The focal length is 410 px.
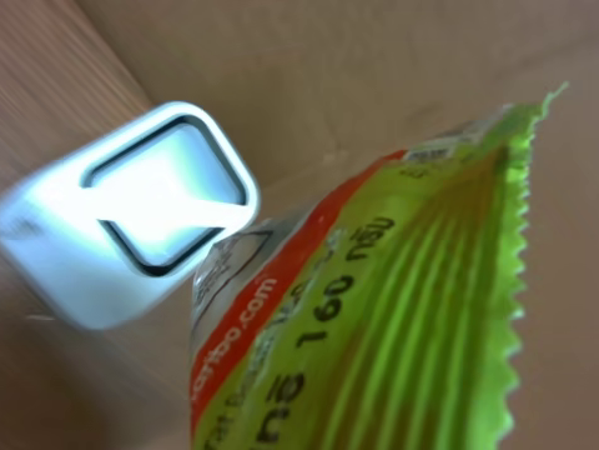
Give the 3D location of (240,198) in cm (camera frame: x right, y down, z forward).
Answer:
(-3.8, -1.7, 26.0)

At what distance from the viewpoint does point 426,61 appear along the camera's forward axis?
0.24 m

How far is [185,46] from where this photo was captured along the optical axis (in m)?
0.30

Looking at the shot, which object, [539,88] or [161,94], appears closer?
[539,88]

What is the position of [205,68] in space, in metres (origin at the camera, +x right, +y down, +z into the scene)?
(-0.070, -0.117, 0.301)

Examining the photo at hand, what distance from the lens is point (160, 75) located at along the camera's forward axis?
320mm

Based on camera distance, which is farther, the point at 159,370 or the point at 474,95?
the point at 159,370

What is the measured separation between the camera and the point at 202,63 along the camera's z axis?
300 mm

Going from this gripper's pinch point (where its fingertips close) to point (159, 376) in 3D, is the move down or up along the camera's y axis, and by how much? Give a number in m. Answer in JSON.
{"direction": "down", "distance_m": 0.071}

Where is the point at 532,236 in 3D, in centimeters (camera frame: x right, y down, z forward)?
(16.1, 0.8, 27.9)

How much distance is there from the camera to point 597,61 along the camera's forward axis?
20.7 cm

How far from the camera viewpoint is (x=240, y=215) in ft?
0.85

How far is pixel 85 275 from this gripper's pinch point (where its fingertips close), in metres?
0.17

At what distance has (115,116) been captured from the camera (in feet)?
1.00

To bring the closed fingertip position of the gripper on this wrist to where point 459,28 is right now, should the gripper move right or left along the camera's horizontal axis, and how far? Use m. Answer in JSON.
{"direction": "right", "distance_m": 0.089}

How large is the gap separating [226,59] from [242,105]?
0.04 m

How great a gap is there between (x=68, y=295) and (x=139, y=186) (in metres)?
0.08

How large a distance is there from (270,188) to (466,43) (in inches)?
7.22

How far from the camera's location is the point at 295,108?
0.29 meters

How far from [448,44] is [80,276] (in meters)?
0.24

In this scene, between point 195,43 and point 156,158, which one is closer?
point 156,158

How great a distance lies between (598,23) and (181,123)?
22.5 centimetres

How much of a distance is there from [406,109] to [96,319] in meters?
0.23

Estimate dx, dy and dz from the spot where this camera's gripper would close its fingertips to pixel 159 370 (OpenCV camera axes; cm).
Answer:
(-9.7, 6.7, 18.5)

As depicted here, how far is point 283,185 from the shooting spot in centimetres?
33.9

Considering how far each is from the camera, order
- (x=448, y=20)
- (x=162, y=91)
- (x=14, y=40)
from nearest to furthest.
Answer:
(x=448, y=20), (x=14, y=40), (x=162, y=91)

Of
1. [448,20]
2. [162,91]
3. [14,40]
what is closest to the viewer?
[448,20]
